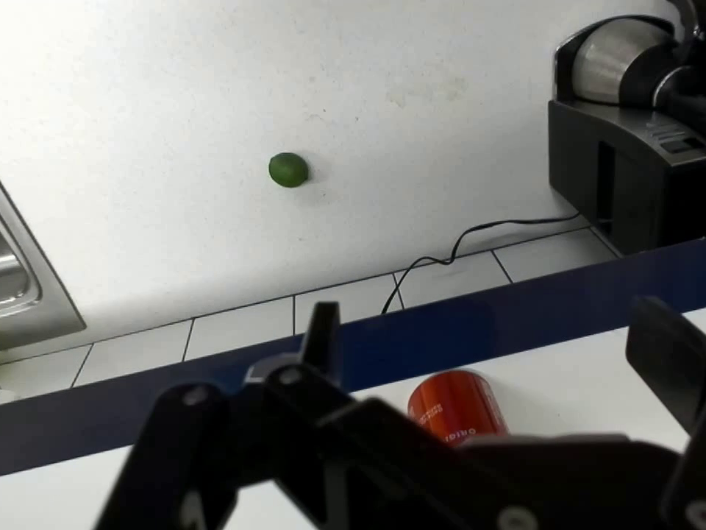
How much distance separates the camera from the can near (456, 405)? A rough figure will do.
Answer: The can near (456, 405) sits about 303 millimeters away.
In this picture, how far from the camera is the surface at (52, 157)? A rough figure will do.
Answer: Looks like 898 millimeters.
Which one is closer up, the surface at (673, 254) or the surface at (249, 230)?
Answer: The surface at (673, 254) is nearer the lens.
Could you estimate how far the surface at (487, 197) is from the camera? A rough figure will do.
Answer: Maybe 996 millimeters.
